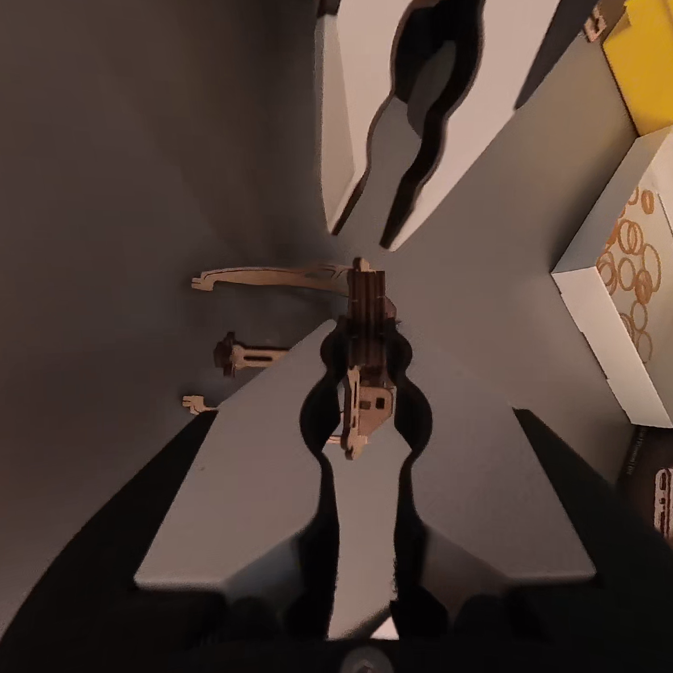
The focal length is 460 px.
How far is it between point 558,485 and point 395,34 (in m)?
0.133

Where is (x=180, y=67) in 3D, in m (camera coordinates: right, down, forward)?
(-0.060, -0.105, 0.193)

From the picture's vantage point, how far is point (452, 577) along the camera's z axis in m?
0.066

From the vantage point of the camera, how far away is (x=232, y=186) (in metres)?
0.201

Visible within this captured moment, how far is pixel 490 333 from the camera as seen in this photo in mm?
282

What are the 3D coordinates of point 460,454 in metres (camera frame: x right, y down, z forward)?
(0.023, 0.022, 0.081)

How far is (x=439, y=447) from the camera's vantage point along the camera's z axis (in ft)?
0.272

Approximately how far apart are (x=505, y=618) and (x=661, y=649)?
19 millimetres

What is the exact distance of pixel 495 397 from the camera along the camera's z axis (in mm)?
95

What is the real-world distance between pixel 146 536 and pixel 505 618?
0.053 metres

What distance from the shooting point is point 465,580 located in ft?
0.210

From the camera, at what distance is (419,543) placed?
0.224 ft

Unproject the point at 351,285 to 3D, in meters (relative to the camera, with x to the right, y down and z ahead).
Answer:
(0.006, -0.016, 0.150)

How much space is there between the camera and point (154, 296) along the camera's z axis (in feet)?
0.603

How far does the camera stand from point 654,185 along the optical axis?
0.399m
